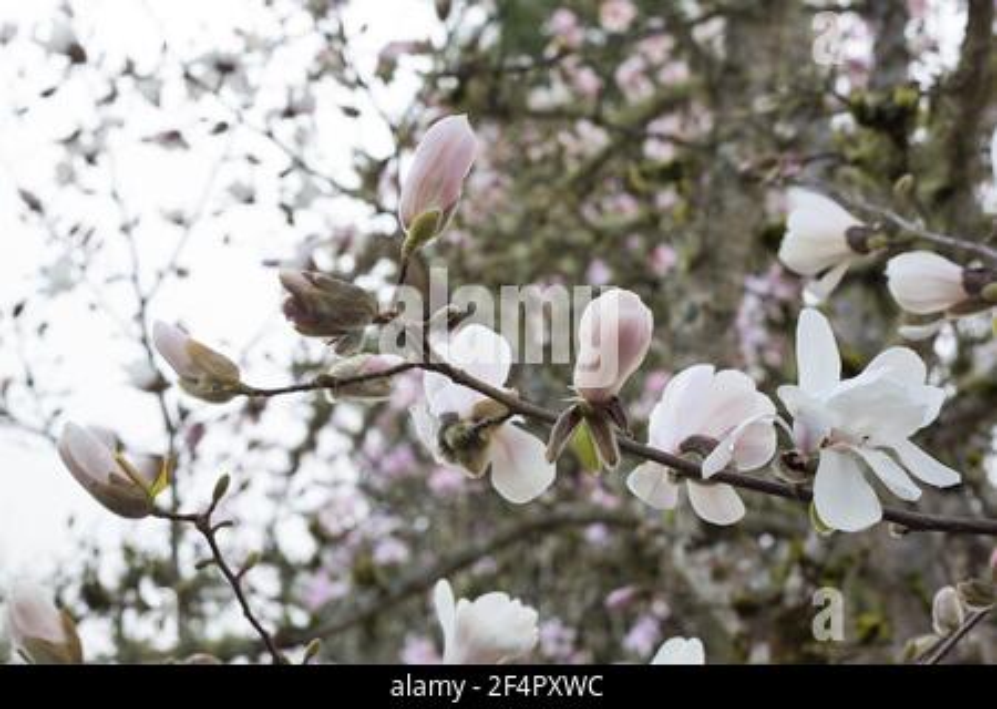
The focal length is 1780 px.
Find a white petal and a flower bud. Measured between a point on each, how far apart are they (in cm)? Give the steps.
White petal: pixel (816, 353), depth ~ 69.9 cm
Flower bud: pixel (435, 180), depth ~ 72.4 cm
Difference in the image plane ~ 16.6 cm
Depth difference = 72.4 - 69.9 = 2.5 cm
Total distance = sqrt(difference in the image plane**2 + depth difference**2) = sqrt(16.6**2 + 2.5**2) = 16.8 cm
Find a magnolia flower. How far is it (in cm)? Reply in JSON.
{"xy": [860, 426], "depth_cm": 68.7}
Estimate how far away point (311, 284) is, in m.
0.691
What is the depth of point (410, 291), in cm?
71.2
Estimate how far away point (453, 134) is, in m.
0.727
